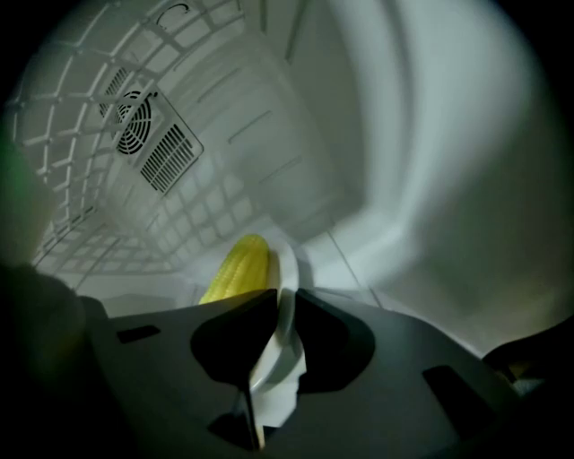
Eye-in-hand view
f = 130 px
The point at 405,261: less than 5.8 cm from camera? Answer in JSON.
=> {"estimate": false}
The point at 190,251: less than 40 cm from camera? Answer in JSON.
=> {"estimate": true}
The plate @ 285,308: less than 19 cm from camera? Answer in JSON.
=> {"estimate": true}
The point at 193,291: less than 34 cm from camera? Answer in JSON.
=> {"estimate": true}
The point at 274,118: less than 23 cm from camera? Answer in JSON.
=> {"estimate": true}
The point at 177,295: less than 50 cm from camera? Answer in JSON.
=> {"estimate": true}
